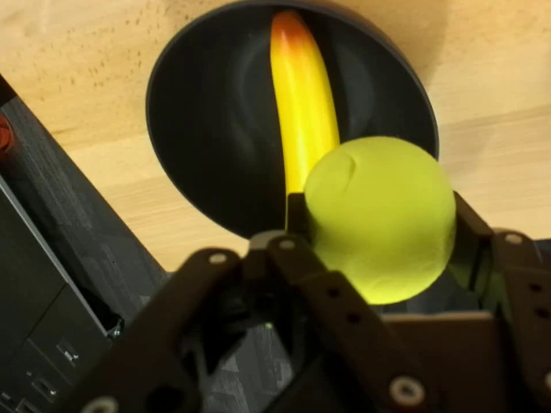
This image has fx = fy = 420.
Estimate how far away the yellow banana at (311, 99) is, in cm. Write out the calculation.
Physical size ~ 3.3 cm
Edge pixels: (276, 104), (332, 97)
Size in pixels = sqrt((332 - 276)**2 + (104 - 97)**2) = 56 px
Depth = focal length * physical size / size in pixels = 420 * 3.3 / 56 = 24.8 cm
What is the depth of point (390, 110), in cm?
27.6
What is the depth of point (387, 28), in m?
0.257
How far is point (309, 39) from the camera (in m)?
0.235
